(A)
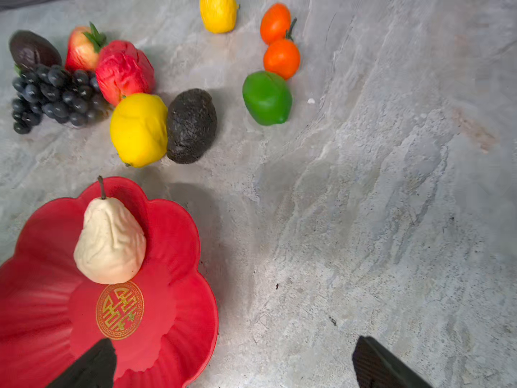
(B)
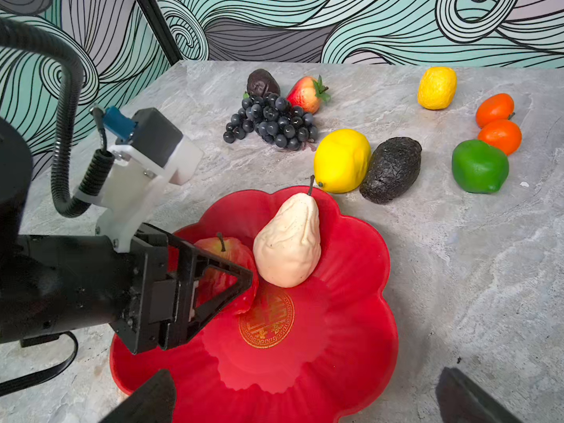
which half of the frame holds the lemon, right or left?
right
